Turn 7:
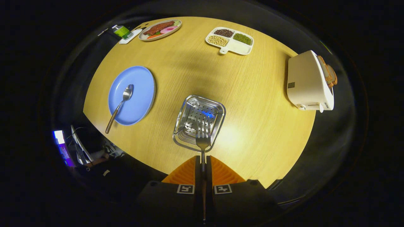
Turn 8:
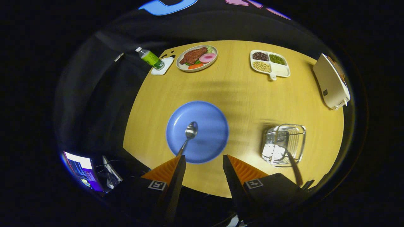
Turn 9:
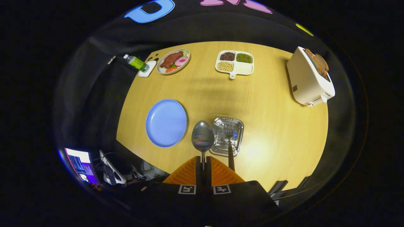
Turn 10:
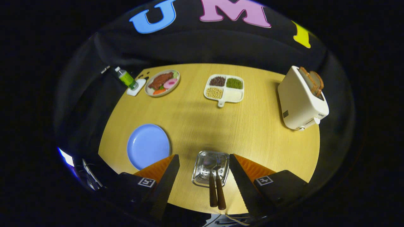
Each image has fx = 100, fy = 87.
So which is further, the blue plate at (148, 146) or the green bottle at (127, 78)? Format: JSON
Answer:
{"answer": "green bottle"}
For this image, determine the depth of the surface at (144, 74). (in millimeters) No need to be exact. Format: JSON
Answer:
{"answer_mm": 628}
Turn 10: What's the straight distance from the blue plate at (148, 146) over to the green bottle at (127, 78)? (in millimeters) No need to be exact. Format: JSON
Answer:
{"answer_mm": 464}
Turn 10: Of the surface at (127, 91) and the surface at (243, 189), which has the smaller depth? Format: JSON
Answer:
{"answer": "surface at (243, 189)"}
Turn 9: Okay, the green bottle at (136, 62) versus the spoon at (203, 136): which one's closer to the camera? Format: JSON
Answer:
{"answer": "spoon"}
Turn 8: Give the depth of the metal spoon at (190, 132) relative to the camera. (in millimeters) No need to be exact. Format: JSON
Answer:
{"answer_mm": 317}
